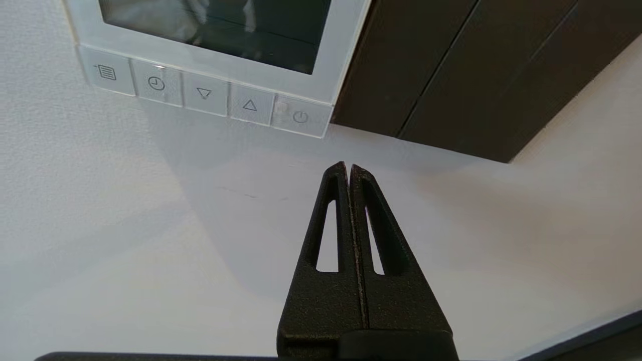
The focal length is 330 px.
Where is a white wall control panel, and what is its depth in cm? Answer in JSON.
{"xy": [220, 75], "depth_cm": 10.7}
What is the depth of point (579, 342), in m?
0.33
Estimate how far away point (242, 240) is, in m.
0.21
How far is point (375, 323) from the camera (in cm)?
7.1
